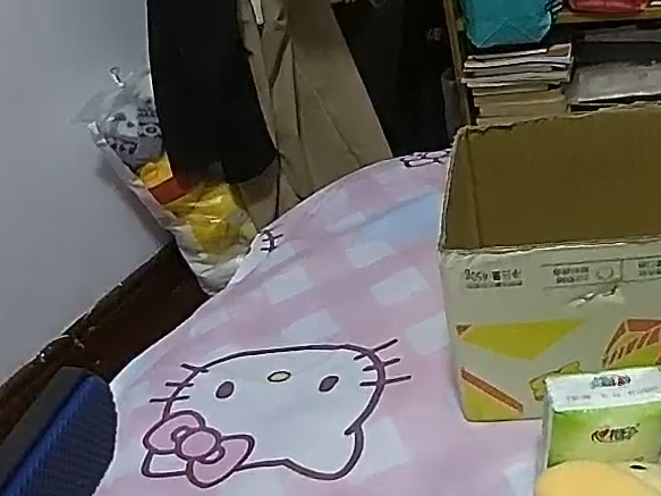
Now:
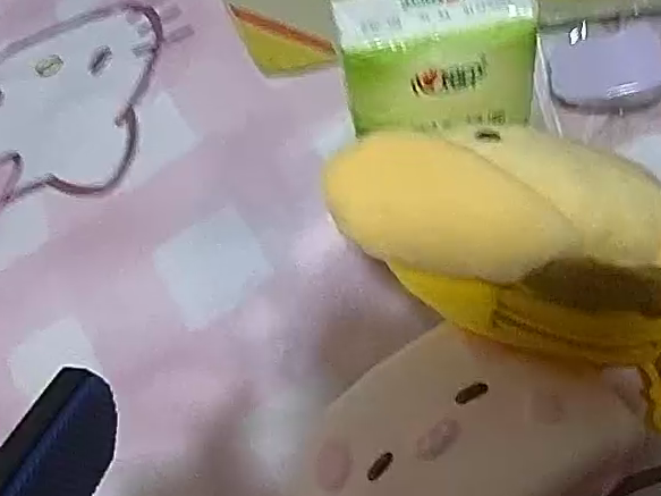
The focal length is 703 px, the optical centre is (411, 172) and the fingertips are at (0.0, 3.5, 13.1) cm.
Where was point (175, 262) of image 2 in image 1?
out of view
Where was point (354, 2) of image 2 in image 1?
[560, 381]
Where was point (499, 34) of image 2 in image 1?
[648, 409]
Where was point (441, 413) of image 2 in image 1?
out of view
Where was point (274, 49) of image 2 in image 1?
[481, 402]
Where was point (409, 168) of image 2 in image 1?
[589, 478]
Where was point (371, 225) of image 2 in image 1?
out of view
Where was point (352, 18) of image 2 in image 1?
[559, 392]
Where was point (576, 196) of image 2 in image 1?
out of view
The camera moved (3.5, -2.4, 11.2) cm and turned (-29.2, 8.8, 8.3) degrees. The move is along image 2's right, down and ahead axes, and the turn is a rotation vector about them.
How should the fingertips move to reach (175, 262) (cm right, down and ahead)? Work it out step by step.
Match in image 1: out of view, so can't triangulate
Estimated depth ≈ 23.2 cm
Right of the camera ≈ -8.2 cm
Down from the camera ≈ 3.1 cm
Offset = (right, down, depth) − fingertips = (-8.2, 3.1, 23.2) − (0.0, 3.5, 13.1) = (-8.2, -0.4, 10.1) cm
Between the fingers? no
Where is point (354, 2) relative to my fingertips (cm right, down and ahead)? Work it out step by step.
Match in image 1: (560, 381)
Lens distortion: too large to triangulate
Estimated depth ≈ 18.4 cm
Right of the camera = (x − centre x) × depth ÷ focal length = (354 − 411) × 18.4 ÷ 703 = -1.5 cm
Down from the camera = (y − centre y) × depth ÷ focal length = (2 − 172) × 18.4 ÷ 703 = -4.4 cm
Offset = (right, down, depth) − fingertips = (-1.5, -4.4, 18.4) − (0.0, 3.5, 13.1) = (-1.5, -7.9, 5.3) cm
Between the fingers? no
